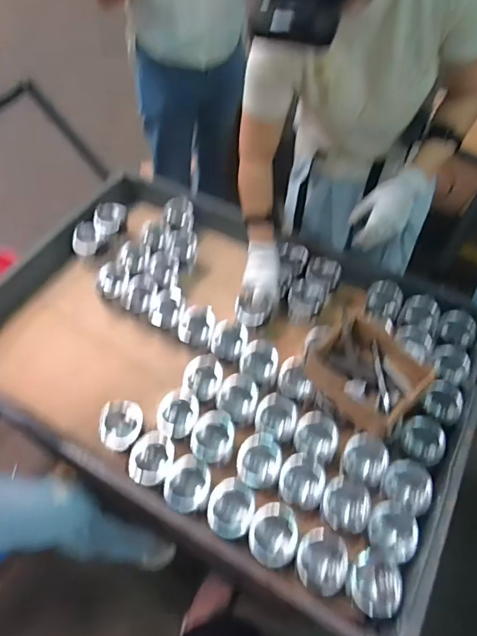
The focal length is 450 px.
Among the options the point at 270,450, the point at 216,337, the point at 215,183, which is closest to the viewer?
the point at 270,450

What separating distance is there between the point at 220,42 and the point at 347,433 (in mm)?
994

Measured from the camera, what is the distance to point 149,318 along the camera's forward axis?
41.20 inches

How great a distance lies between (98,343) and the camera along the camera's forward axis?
3.523 feet

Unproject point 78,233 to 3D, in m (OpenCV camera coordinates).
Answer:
(-0.416, -0.220, 1.159)

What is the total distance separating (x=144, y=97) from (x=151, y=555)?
1281mm

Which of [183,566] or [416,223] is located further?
[183,566]

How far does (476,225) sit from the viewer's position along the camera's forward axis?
1722 millimetres

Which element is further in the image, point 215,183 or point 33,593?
point 215,183

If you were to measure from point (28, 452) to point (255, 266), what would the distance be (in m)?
1.065

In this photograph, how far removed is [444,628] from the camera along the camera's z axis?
3.667 feet

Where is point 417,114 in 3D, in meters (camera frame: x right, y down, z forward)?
(0.344, -0.391, 0.853)

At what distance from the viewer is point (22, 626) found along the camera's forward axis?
3.876 feet

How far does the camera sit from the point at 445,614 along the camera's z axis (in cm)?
112.7

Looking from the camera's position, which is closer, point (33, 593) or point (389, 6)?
point (389, 6)

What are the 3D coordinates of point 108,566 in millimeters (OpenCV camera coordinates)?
(-358, 685, 1227)

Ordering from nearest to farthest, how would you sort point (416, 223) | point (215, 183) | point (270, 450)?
point (270, 450), point (416, 223), point (215, 183)

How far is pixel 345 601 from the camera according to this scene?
0.744 metres

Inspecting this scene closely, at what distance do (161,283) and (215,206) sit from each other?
0.654m

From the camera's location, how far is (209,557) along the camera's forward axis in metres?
0.749

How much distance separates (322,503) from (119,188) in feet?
3.113

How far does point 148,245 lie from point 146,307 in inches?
7.17

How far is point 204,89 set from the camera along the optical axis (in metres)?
1.224
